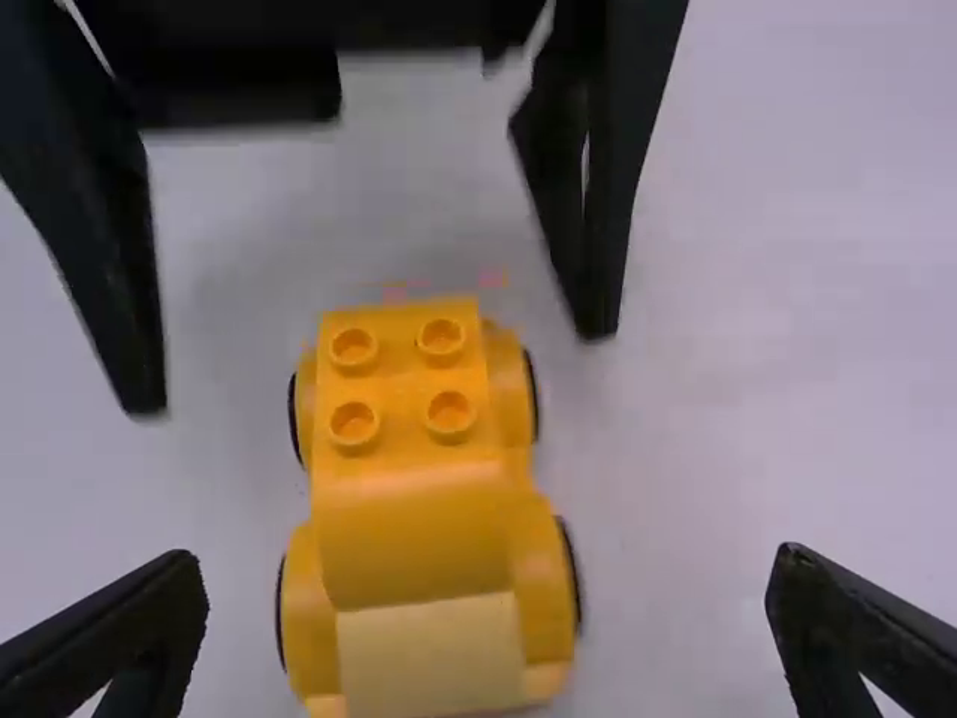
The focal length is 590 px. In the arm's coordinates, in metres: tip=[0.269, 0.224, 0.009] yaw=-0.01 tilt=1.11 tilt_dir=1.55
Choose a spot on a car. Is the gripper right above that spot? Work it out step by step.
Car: at (413, 524)
Going straight down, the gripper lands at: (484, 598)
Gap right in the picture ≈ -0.012 m
Gap up in the picture ≈ 0.009 m
Picture right, in the arm's axes = (cos(yaw), sin(yaw)) = (cos(-0.01), sin(-0.01)) = (1.000, -0.010)
Picture up, in the arm's axes = (-sin(yaw), cos(yaw)) = (0.010, 1.000)
Move = gap right × picture right + gap up × picture up = -0.012 × (1.000, -0.010) + 0.009 × (0.010, 1.000) = (-0.012, 0.009) m
New position = tip + move = (0.269, 0.224) + (-0.012, 0.009) = (0.257, 0.233) m
Length of the move = √((-0.012)² + 0.009²) = 0.015 m
Lined up (within 0.02 m)? 0.015 < 0.02, so yes
